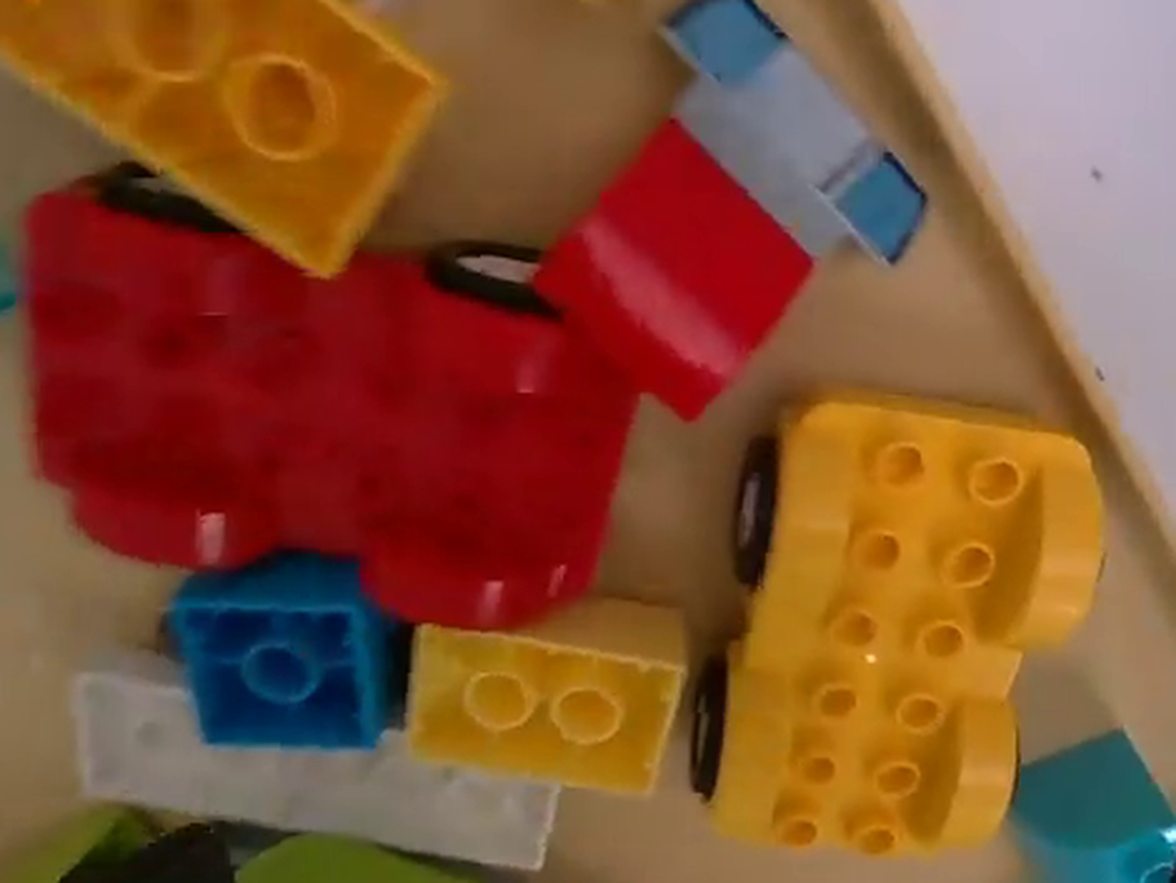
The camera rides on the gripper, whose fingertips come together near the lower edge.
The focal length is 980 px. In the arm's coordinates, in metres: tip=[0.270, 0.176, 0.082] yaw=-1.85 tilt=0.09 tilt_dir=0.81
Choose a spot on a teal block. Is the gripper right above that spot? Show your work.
Teal block: at (1094, 836)
Spot straight below the gripper: (746, 501)
Offset right in the picture: about 0.075 m
Offset up in the picture: about -0.073 m
Picture right, in the arm's axes = (cos(yaw), sin(yaw)) = (cos(-1.85), sin(-1.85)) = (-0.276, -0.961)
Picture up, in the arm's axes = (-sin(yaw), cos(yaw)) = (0.961, -0.276)
Move = offset right * picture right + offset up * picture up = 0.075 * (-0.276, -0.961) + (-0.073) * (0.961, -0.276) = (-0.091, -0.052) m
Target = tip + move = (0.270, 0.176) + (-0.091, -0.052) = (0.179, 0.124) m
Length of the move = sqrt((-0.091)^2 + (-0.052)^2) = 0.105 m
Lined up (within 0.02 m)? 0.105 >= 0.02, so no
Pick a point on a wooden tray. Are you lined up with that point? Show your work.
Wooden tray: at (957, 288)
Spot straight below the gripper: (746, 501)
Offset right in the picture: about 0.037 m
Offset up in the picture: about 0.038 m
Picture right, in the arm's axes = (cos(yaw), sin(yaw)) = (cos(-1.85), sin(-1.85)) = (-0.276, -0.961)
Picture up, in the arm's axes = (-sin(yaw), cos(yaw)) = (0.961, -0.276)
Move = offset right * picture right + offset up * picture up = 0.037 * (-0.276, -0.961) + 0.038 * (0.961, -0.276) = (0.026, -0.046) m
Target = tip + move = (0.270, 0.176) + (0.026, -0.046) = (0.296, 0.130) m
Length of the move = sqrt(0.026^2 + (-0.046)^2) = 0.053 m
Lined up (within 0.02 m)? 0.053 >= 0.02, so no
